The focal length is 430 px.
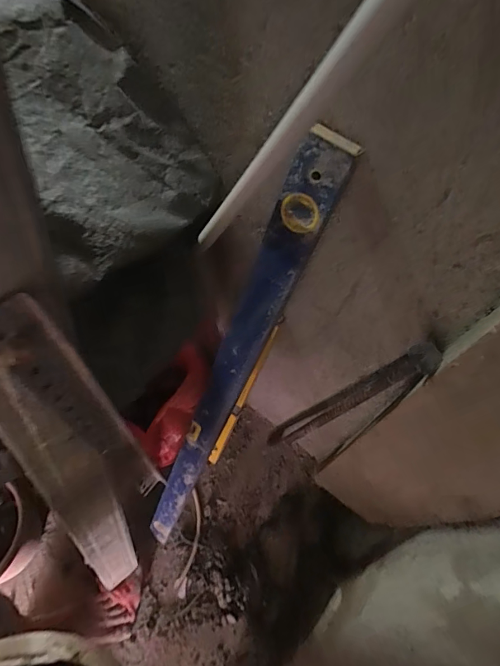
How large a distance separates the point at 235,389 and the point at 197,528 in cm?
61.7

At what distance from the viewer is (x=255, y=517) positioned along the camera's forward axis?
42.43 inches

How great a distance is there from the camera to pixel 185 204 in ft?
1.708

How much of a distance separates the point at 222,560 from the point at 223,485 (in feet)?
0.558

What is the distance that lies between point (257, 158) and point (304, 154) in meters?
0.044

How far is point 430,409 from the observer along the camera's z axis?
50.5 centimetres

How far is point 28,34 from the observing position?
1.331ft

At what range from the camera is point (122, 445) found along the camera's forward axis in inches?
19.57

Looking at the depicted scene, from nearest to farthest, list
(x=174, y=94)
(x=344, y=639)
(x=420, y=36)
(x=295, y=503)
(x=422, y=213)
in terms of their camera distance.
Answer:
(x=420, y=36) < (x=422, y=213) < (x=174, y=94) < (x=344, y=639) < (x=295, y=503)

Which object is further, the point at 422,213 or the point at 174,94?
the point at 174,94

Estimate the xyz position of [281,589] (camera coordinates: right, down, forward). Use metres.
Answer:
(0.074, 0.603, 1.003)

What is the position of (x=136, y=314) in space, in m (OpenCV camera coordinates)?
(-0.139, -0.022, 0.523)

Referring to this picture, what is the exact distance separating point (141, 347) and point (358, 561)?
31.47 inches

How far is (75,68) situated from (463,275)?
43.2 centimetres

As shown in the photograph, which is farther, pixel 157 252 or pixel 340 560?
pixel 340 560

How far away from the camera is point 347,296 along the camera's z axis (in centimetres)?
53.8

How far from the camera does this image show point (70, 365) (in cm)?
32.7

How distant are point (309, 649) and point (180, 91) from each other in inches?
41.73

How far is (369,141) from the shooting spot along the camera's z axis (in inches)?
13.99

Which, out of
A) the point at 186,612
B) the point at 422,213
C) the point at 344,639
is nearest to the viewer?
the point at 422,213

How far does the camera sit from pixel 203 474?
1.105m

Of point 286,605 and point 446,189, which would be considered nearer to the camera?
point 446,189

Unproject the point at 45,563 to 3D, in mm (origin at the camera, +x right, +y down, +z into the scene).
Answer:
(-485, 546, 1011)
